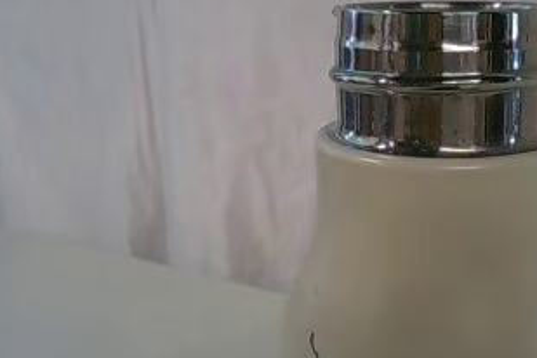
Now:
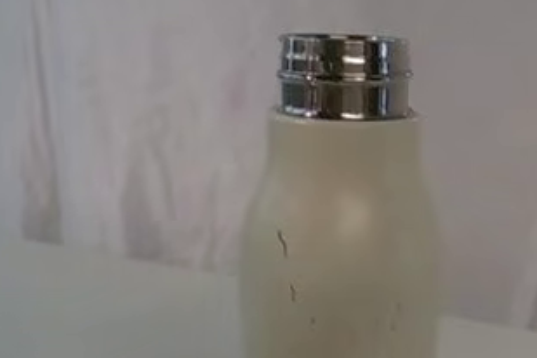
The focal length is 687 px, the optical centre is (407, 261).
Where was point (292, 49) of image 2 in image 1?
moved
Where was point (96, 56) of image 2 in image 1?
[199, 61]
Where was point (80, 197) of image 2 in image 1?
[184, 210]
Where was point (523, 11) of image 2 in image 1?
out of view
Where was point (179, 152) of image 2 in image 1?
[284, 164]
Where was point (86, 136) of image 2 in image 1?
[189, 146]
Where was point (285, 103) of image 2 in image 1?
moved
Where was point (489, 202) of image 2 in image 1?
out of view
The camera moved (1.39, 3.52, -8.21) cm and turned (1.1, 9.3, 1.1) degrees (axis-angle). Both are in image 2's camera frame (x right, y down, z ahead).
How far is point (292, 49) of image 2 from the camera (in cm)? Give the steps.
Match in image 1: it moved, so can't triangulate
Estimated depth ≈ 19.0 cm
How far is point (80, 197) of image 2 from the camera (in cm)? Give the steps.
Match in image 1: (184, 210)
Lens distortion: small
Without the rotation = (184, 210) rotated by (-1.1, -9.3, -1.1) degrees = (52, 226)
Parallax in y = 226 − 197 = 29 px
Pixels from centre = 226 − 261 = -35 px
Depth = (focal length × move down − pixels from centre × move ahead) ÷ parallax = (687 × 3.52 − (-35) × (-8.21)) ÷ 29 = (2418.24 − 287.35) ÷ 29 = 2130.89 ÷ 29 = 73.5 cm
